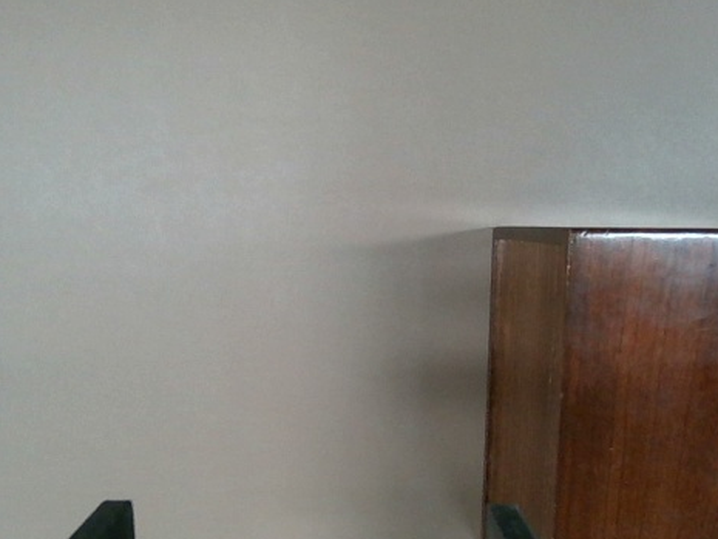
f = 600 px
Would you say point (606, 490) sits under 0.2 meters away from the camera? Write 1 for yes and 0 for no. 0
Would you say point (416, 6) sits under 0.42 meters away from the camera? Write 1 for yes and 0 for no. 0
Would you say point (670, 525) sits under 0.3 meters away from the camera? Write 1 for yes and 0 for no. 0
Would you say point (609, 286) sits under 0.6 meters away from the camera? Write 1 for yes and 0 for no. 1
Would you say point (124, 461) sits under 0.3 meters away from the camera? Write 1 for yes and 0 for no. 0
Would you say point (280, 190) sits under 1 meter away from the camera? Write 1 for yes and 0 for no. 1
